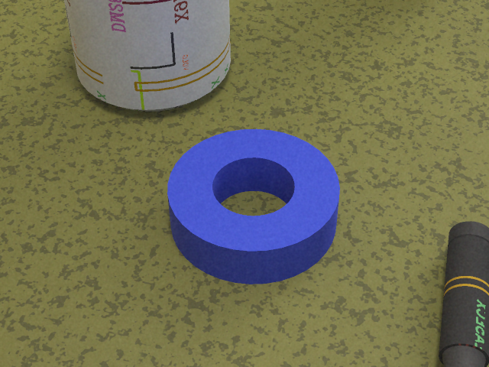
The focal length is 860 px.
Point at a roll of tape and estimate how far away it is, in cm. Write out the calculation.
Position in the image: (253, 237)
Edges: (169, 206), (338, 206)
Apparent span = 338 − 169 = 169 px
Physical span ≈ 6.4 cm
Distance = focal length × physical span ÷ apparent span = 860 × 6.4 ÷ 169 = 32.6 cm
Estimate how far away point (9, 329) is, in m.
0.31
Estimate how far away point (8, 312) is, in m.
0.31
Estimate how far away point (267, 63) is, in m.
0.42
